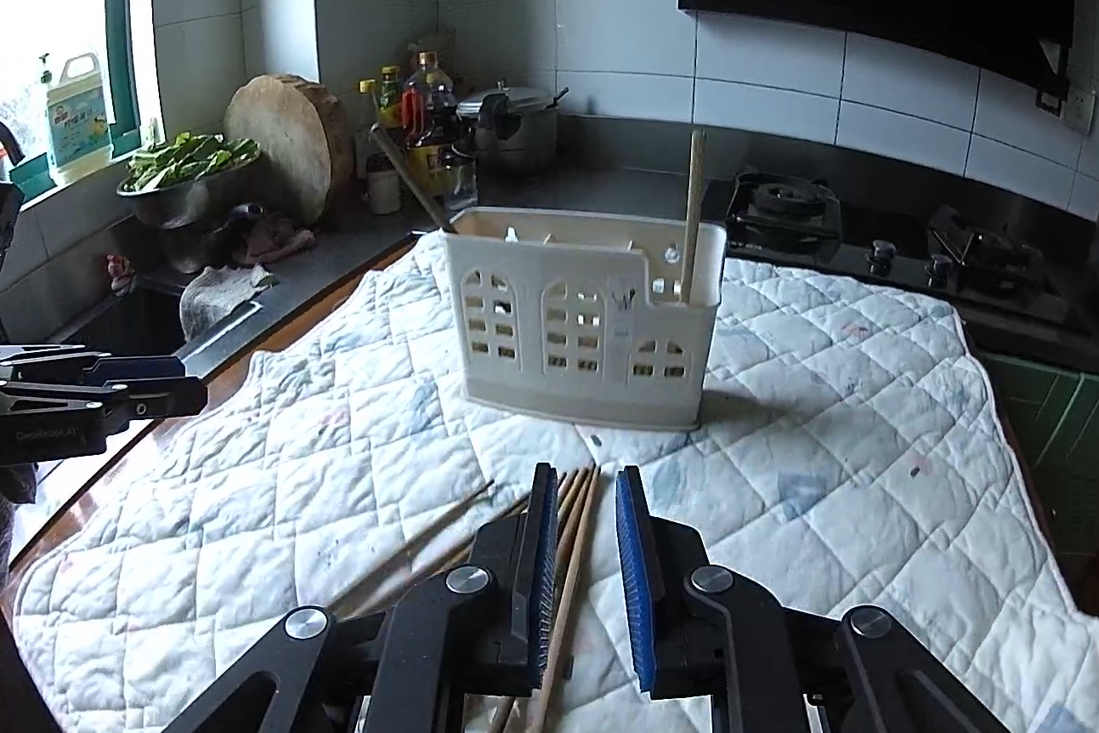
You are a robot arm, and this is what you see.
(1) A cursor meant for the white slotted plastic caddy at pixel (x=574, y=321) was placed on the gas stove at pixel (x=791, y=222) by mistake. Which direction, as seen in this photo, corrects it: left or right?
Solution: left
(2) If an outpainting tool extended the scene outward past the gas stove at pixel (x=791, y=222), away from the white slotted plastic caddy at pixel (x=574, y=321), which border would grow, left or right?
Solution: right
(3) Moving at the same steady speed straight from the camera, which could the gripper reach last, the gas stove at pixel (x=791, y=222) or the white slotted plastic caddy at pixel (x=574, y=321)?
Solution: the gas stove
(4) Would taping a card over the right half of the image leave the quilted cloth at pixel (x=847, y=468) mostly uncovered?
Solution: no
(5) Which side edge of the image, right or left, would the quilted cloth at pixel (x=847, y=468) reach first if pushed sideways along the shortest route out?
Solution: right
